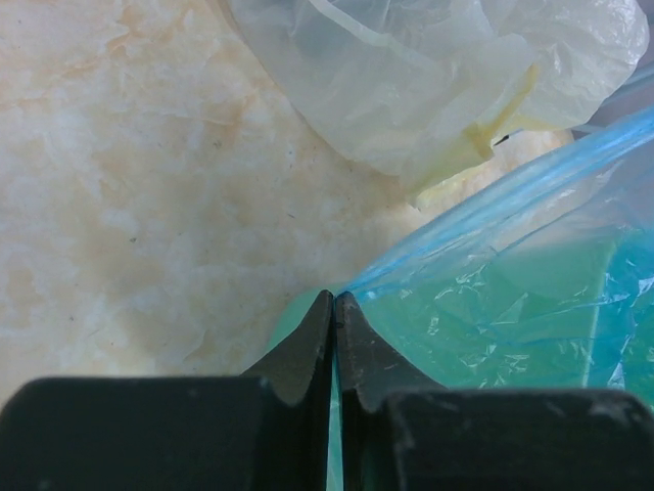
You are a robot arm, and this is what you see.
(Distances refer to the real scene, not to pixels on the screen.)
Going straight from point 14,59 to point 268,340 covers 26.0 cm.
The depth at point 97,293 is 29.5 cm.
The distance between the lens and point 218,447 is 3.1 cm.
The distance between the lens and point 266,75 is 38.8 cm.
